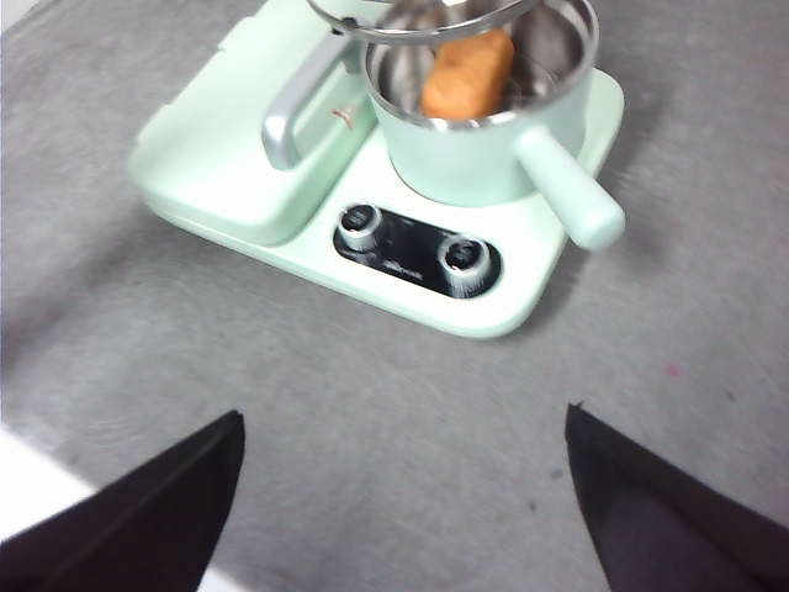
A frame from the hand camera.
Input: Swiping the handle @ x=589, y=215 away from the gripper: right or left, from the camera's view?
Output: right
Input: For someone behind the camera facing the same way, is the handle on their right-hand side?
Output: yes
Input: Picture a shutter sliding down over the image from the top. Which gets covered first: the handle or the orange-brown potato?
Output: the orange-brown potato
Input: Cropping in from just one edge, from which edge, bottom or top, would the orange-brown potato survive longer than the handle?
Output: bottom
